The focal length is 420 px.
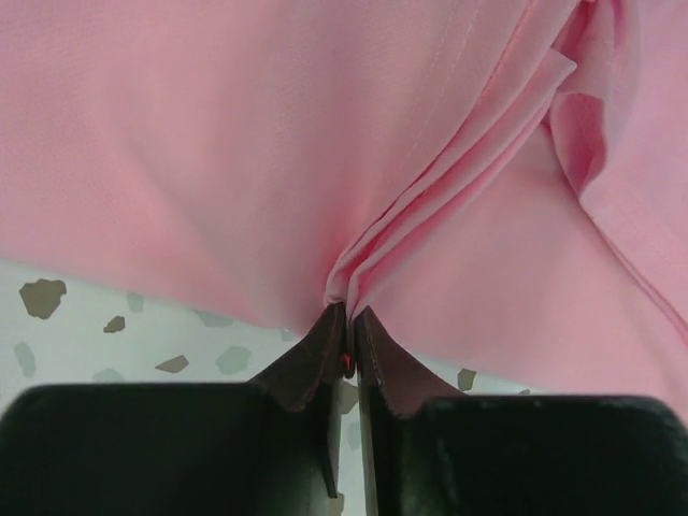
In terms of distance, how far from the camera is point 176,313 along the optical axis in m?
0.17

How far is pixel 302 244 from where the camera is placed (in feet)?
0.50

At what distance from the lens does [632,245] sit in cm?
16.0

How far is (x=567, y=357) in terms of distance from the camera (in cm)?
17.6

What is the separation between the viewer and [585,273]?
0.17 m

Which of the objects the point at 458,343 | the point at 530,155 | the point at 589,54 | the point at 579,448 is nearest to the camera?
the point at 579,448

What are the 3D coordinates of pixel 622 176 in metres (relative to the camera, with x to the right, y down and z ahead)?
(0.100, -0.032, 0.154)

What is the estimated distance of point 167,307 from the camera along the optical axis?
0.16 m

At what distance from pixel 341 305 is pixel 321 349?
0.139 feet

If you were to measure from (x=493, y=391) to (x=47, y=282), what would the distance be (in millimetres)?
184

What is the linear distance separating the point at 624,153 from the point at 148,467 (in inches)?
6.88

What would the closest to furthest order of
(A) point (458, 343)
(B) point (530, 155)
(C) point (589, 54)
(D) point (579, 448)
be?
(D) point (579, 448), (C) point (589, 54), (B) point (530, 155), (A) point (458, 343)

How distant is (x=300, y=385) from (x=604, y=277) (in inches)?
5.53

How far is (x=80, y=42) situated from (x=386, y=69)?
9.9 centimetres

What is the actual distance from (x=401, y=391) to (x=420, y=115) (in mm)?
99

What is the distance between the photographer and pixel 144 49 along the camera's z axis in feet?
0.45

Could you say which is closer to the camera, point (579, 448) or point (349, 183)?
point (579, 448)

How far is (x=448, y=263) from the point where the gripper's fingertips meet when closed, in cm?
4.4

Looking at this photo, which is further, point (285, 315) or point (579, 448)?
point (285, 315)

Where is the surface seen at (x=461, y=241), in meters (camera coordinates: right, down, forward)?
(0.041, -0.009, 0.159)

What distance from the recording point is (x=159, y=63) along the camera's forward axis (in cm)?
13.7

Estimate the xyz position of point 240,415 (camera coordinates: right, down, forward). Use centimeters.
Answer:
(-1.1, 1.5, 4.2)

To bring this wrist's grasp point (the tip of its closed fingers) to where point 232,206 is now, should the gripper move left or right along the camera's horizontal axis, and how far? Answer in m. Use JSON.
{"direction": "left", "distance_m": 0.041}

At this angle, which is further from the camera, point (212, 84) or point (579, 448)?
point (212, 84)

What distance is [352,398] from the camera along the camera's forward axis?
0.580 feet

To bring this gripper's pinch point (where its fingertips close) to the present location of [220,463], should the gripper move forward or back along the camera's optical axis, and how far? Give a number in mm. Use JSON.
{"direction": "back", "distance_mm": 110}

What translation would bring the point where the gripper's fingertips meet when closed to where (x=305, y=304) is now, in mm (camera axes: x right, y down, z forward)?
(-16, -3, 11)
